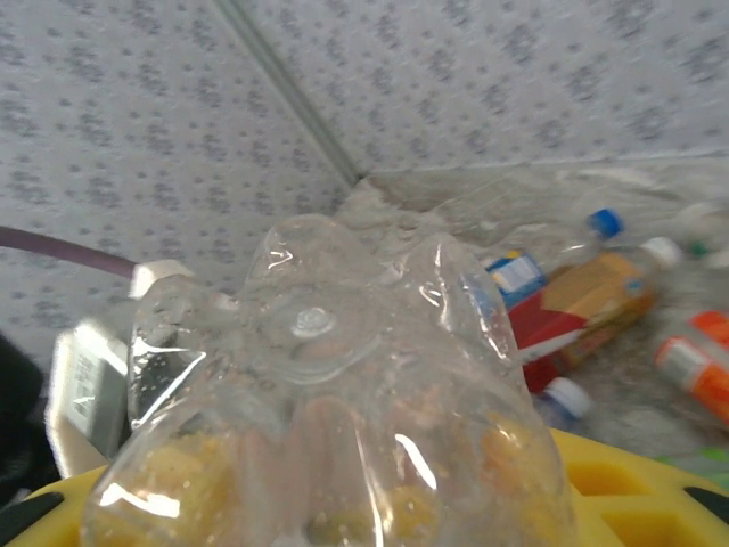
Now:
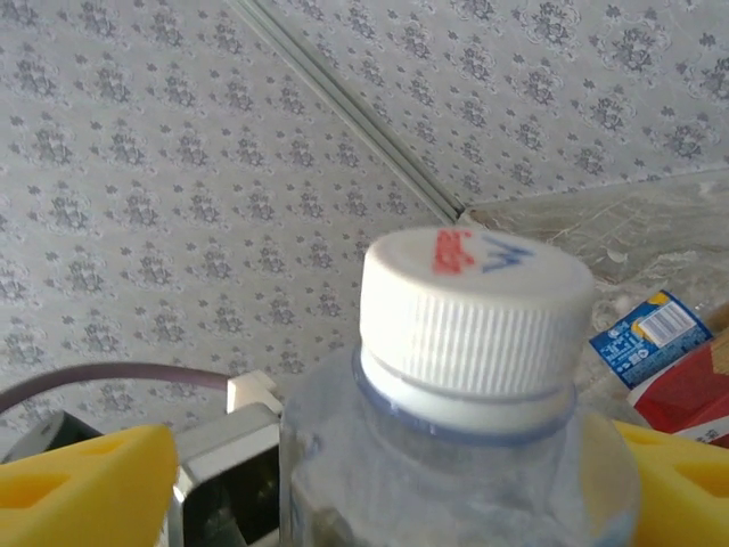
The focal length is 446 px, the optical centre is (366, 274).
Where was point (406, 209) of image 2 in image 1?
[309, 167]
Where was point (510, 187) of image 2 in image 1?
[407, 159]
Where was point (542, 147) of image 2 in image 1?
[439, 124]
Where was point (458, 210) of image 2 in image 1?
[359, 176]
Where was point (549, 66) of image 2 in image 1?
[452, 46]
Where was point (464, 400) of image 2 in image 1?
moved
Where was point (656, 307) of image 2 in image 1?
[509, 260]
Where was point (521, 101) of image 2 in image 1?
[425, 76]
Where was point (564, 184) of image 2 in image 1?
[453, 161]
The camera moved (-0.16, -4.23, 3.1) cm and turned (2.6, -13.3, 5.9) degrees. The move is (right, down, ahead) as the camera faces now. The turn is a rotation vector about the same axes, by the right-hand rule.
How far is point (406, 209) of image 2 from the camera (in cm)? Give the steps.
Match in image 1: (309, 167)
Lens distortion: small
Corrected for the turn = (309, 167) rotated by (-2.6, 13.3, -5.9) degrees = (403, 190)
Shift in y = 190 - 209 = -19 px
Pixels from centre = 190 - 274 = -84 px
Depth = (focal length * move down - pixels from centre * move ahead) / shift = (446 * (-4.23) - (-84) * 3.1) / (-19) = (-1886.58 - (-260.4)) / (-19) = -1626.18 / (-19) = 85.6 cm
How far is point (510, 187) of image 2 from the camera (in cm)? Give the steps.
Match in image 1: (407, 159)
Lens distortion: small
Corrected for the turn = (407, 159) rotated by (-2.6, 13.3, -5.9) degrees = (503, 166)
Shift in y = 166 - 187 = -21 px
Pixels from centre = 166 - 274 = -108 px
Depth = (focal length * move down - pixels from centre * move ahead) / shift = (446 * (-4.23) - (-108) * 3.1) / (-21) = (-1886.58 - (-334.8)) / (-21) = -1551.78 / (-21) = 73.9 cm
